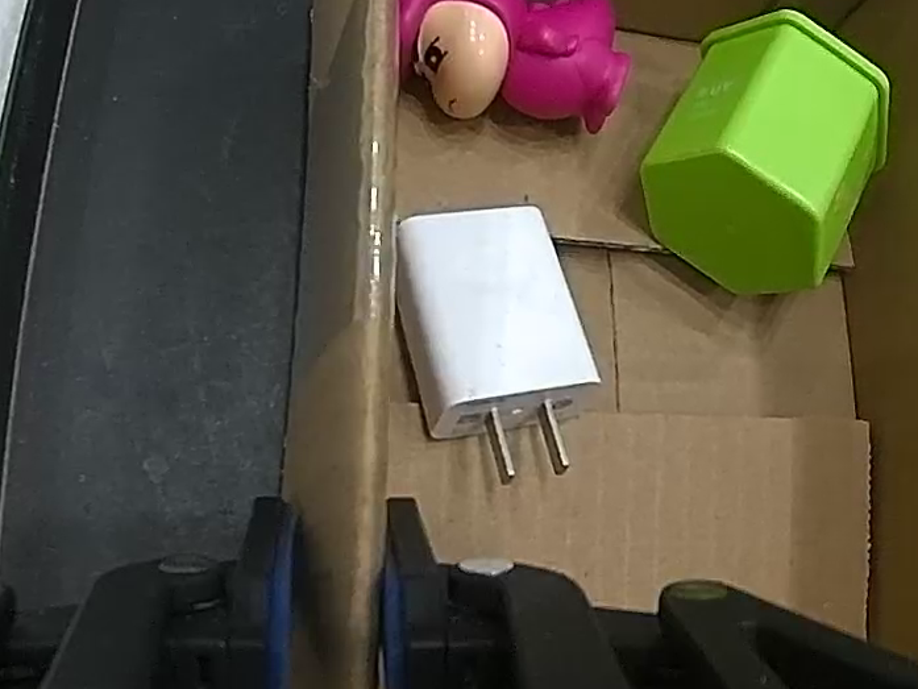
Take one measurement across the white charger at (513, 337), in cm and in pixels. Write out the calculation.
Actual size ≈ 3.8 cm
Edges: (412, 361), (579, 323)
Size in pixels = √((579 − 412)² + (361 − 323)²) = 171 px
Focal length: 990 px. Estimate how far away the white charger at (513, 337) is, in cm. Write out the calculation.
Distance = focal length × actual size / size in pixels = 990 × 3.8 / 171 = 22.0 cm
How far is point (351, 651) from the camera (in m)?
0.123
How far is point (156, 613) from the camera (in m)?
0.095
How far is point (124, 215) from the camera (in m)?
0.241
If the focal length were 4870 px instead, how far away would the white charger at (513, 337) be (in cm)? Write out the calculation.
Distance = focal length × actual size / size in pixels = 4870 × 3.8 / 171 = 108.2 cm
